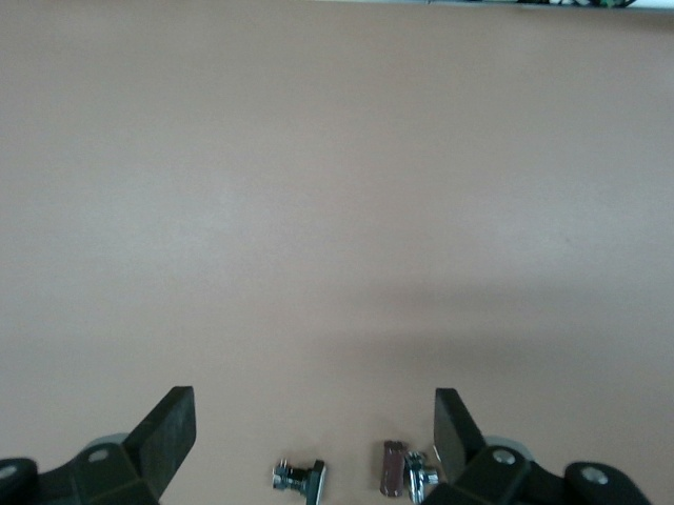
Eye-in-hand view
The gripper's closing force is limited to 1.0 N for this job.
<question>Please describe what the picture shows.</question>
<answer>The picture shows a mostly bare, pale beige surface with two black gripper jaws at the bottom and a few small items between them, including shiny metallic pieces and a dark reddish-brown piece.</answer>
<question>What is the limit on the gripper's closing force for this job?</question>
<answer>The closing force is limited to 1.0 N.</answer>
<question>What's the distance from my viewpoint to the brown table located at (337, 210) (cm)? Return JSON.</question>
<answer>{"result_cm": 53.0}</answer>
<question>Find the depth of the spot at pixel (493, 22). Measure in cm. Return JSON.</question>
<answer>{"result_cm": 53.9}</answer>
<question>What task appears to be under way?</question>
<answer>Picking up small objects</answer>
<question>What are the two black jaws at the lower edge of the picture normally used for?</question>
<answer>They are normally used for gripping and holding objects.</answer>
